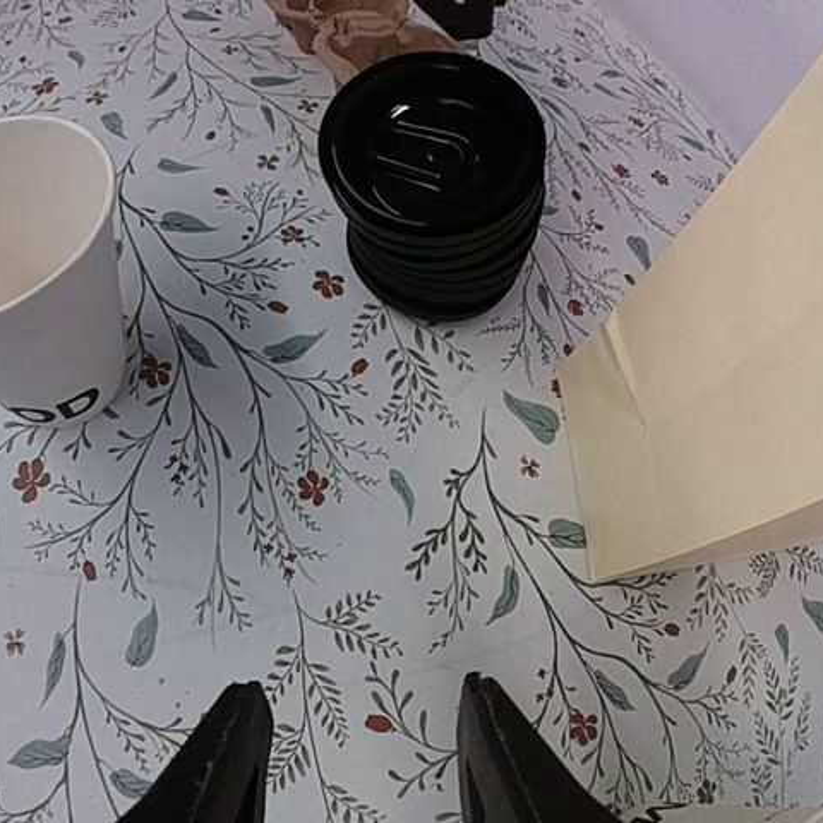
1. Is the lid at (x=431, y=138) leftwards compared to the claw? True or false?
false
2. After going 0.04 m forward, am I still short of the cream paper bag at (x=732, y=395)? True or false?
true
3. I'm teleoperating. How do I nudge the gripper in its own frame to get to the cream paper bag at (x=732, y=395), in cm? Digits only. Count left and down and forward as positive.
(-12.6, -2.0, 9.0)
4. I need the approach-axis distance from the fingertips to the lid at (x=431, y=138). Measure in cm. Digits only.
18.8
